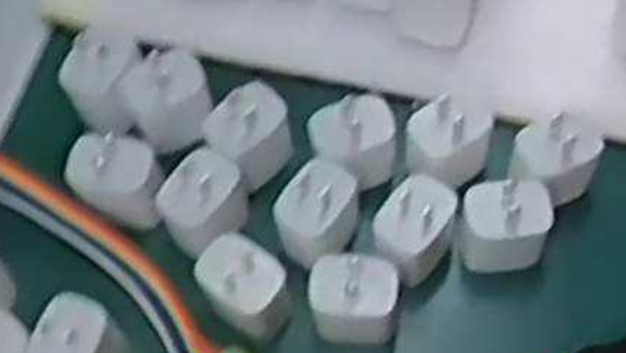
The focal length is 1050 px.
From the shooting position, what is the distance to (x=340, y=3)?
0.589 m

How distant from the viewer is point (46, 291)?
54.3 cm

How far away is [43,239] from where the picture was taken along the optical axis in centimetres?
53.9

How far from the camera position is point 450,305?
533 mm

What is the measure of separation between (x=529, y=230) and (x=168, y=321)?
18.6 cm

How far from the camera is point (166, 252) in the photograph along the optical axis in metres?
0.547

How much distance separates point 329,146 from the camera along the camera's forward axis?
1.683 feet

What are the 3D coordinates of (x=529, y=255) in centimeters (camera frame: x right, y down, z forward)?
(10.9, 3.9, 52.2)

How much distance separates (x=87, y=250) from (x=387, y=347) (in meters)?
0.159

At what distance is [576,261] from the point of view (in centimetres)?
53.9

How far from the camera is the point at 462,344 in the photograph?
20.64 inches

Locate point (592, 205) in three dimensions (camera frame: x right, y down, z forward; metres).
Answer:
(0.147, 0.015, 0.545)

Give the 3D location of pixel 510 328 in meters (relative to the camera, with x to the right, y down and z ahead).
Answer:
(0.101, 0.078, 0.530)

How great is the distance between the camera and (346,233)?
21.59 inches
